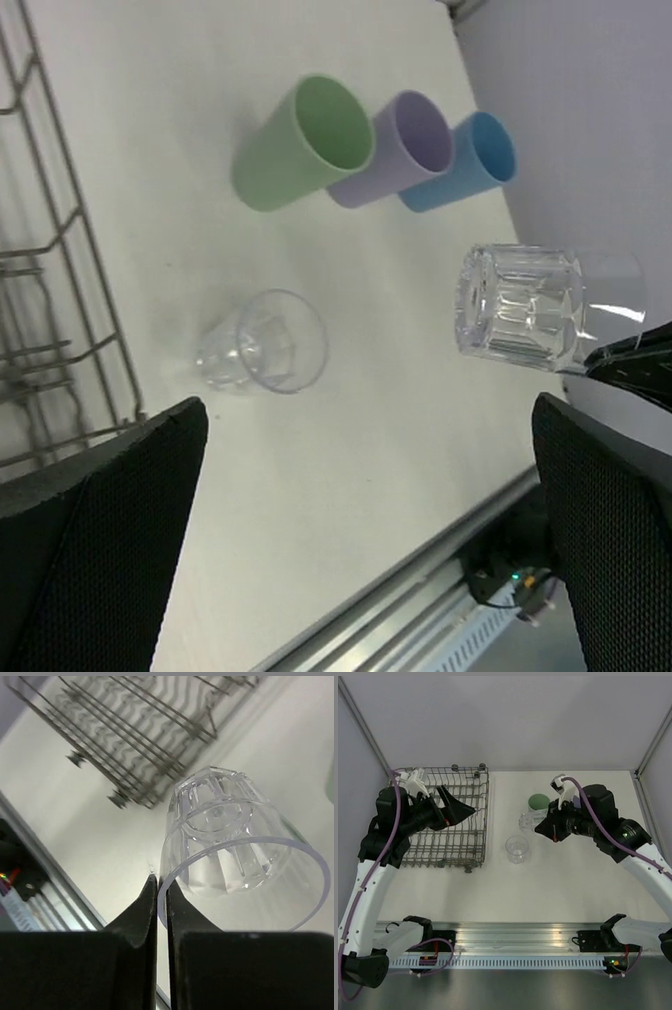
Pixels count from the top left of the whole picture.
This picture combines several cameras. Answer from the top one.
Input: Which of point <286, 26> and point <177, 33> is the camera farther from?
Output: point <286, 26>
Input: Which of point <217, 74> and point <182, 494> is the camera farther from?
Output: point <217, 74>
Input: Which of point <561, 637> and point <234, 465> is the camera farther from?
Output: point <561, 637>
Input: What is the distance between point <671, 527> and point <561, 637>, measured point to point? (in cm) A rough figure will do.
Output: 77
